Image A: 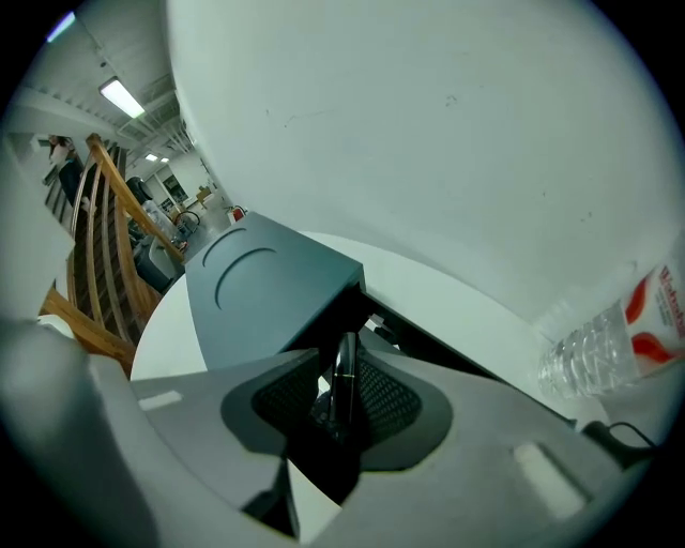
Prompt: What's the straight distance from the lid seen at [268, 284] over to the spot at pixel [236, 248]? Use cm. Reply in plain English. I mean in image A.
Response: Around 10.3 centimetres.

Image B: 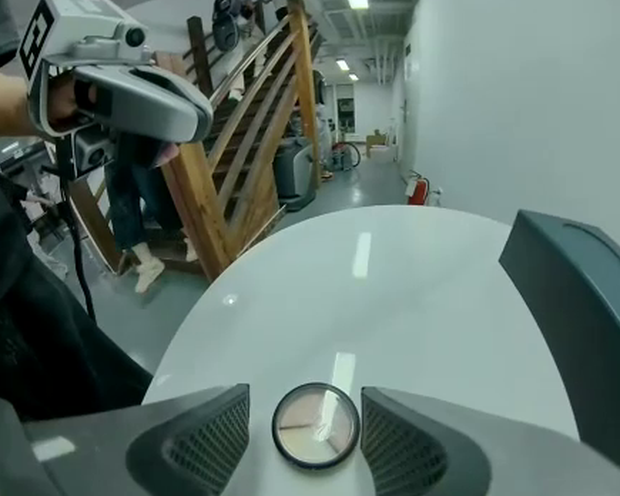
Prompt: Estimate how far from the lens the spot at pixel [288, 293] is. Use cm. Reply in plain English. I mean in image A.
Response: About 13.4 centimetres from the camera.

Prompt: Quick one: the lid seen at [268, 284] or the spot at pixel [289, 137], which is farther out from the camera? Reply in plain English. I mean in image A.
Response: Looks like the spot at pixel [289, 137].

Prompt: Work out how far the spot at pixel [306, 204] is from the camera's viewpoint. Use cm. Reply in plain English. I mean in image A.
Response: The spot at pixel [306, 204] sits about 35.9 centimetres away.

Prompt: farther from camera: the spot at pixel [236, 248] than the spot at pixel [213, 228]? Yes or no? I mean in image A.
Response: no

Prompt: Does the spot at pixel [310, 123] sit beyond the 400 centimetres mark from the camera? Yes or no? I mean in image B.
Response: no

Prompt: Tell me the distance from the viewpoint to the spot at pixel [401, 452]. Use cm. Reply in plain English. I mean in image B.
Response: Approximately 5.7 centimetres.

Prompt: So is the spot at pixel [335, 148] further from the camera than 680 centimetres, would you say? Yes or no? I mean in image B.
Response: no

